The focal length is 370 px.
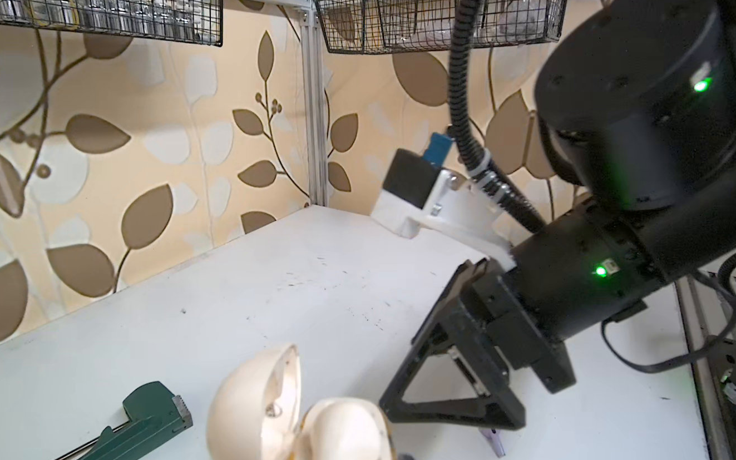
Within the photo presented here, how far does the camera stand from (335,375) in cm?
38.5

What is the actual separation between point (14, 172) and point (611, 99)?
604mm

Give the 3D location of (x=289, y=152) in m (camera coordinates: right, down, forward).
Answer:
(-0.184, -0.162, 0.856)

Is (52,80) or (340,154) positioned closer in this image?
(52,80)

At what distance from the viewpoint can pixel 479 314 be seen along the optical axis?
0.692 feet

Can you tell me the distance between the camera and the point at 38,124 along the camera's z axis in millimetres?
455

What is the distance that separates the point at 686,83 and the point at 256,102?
0.721 metres

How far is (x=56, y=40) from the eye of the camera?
0.464 metres

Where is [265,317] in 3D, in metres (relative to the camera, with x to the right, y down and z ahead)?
(-0.137, 0.109, 0.479)

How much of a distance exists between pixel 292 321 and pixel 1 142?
403 mm

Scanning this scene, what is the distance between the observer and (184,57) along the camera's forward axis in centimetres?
61.3

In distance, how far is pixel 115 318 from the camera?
1.546ft

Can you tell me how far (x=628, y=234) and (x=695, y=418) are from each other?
274 millimetres

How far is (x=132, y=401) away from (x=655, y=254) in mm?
398

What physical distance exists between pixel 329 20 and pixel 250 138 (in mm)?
282

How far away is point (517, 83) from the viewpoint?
0.680m

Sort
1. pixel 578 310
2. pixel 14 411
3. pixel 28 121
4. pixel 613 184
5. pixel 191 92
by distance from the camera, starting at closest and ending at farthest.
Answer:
pixel 613 184 → pixel 578 310 → pixel 14 411 → pixel 28 121 → pixel 191 92

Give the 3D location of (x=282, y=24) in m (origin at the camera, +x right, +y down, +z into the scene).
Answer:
(-0.178, -0.388, 0.782)

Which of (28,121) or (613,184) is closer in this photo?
(613,184)

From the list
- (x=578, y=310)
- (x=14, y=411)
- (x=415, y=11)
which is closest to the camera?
(x=578, y=310)

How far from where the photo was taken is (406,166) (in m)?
0.224

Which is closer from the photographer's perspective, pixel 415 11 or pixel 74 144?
pixel 74 144

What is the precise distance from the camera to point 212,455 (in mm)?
71
